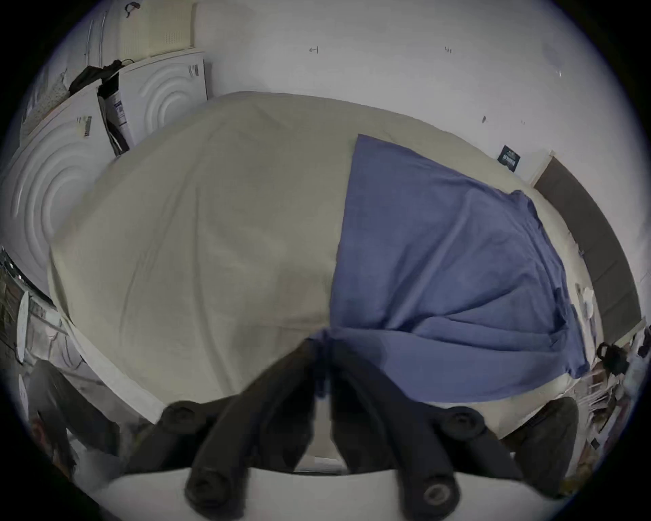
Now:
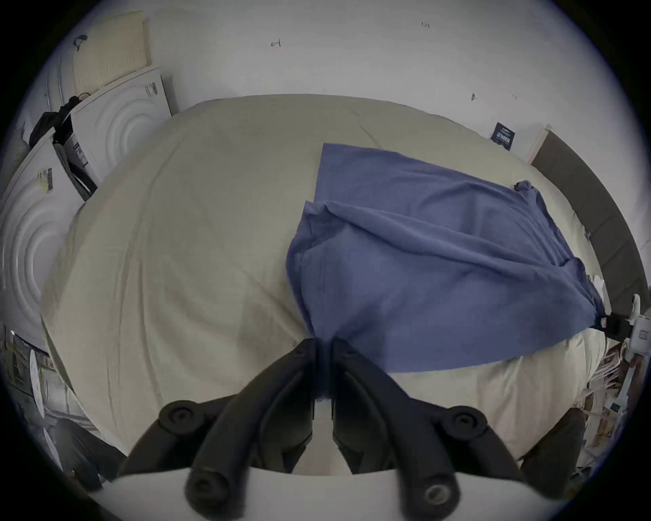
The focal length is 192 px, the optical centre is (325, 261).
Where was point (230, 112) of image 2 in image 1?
[269, 103]
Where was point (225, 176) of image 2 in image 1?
[278, 143]
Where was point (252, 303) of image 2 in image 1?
[307, 216]
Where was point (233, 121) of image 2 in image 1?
[275, 109]
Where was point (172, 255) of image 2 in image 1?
[233, 184]
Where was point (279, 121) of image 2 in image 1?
[317, 116]
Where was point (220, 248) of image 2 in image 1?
[280, 183]
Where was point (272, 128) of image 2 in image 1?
[312, 119]
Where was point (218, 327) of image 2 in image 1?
[277, 229]
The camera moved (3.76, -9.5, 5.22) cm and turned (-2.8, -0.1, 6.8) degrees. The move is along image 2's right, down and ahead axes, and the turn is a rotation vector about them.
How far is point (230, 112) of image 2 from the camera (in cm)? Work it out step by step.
Match in image 1: (269, 103)
Lens distortion: too large to triangulate
Estimated depth ≈ 45.4 cm
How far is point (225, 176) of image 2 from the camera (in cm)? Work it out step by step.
Match in image 1: (278, 143)
Lens distortion: too large to triangulate
Estimated depth ≈ 24.7 cm
